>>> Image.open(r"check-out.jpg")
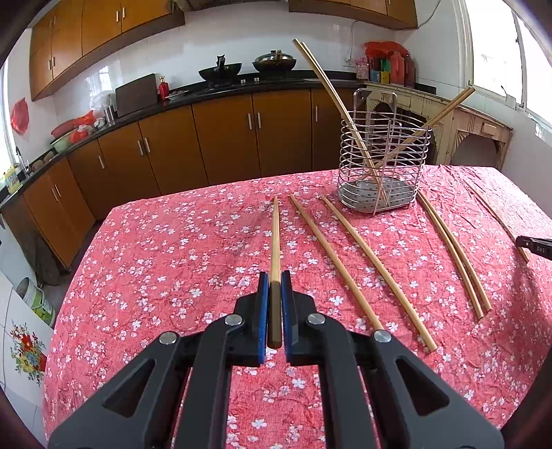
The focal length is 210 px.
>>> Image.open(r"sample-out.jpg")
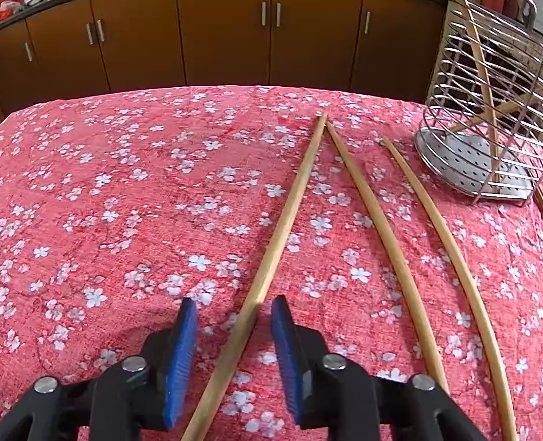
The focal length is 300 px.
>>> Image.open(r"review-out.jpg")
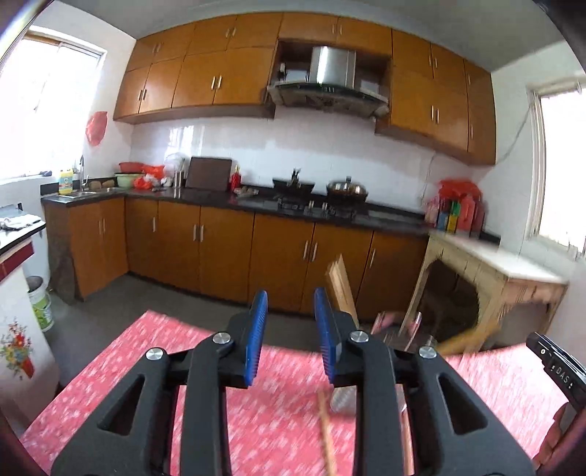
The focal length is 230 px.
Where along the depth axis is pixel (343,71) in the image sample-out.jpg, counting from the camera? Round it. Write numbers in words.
One hundred nineteen centimetres
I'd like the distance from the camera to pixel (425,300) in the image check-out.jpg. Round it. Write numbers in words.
Seventeen centimetres
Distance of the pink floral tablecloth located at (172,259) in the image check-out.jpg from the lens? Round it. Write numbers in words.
Twenty-four centimetres
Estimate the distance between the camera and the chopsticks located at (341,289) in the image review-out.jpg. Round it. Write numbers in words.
Twenty-seven centimetres
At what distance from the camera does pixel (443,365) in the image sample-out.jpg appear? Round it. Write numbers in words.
Eleven centimetres
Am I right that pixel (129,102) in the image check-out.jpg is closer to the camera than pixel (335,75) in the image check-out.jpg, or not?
Yes
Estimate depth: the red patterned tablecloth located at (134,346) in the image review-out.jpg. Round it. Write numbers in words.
Thirty-two centimetres
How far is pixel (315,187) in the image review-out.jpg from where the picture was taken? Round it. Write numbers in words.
One hundred eighty-two centimetres
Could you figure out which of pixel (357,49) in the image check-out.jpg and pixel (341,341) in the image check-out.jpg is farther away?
Pixel (357,49) in the image check-out.jpg
